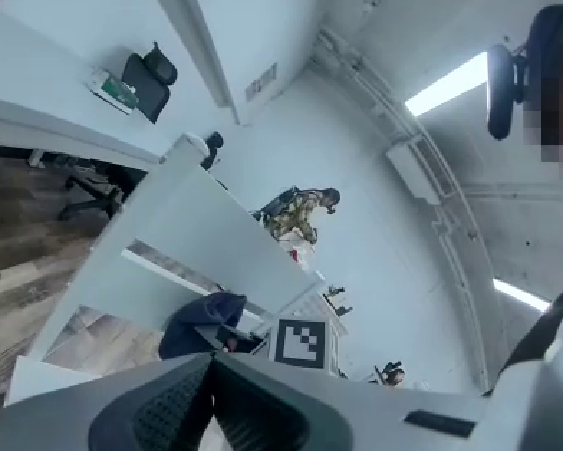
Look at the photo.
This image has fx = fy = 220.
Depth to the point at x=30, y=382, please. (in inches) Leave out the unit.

4.8

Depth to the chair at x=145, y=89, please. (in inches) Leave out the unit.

42.0

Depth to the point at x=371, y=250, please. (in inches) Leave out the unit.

137.0

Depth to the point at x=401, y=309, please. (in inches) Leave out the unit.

142.4

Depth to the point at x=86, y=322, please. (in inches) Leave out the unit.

22.9

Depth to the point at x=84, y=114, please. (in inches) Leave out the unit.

10.3

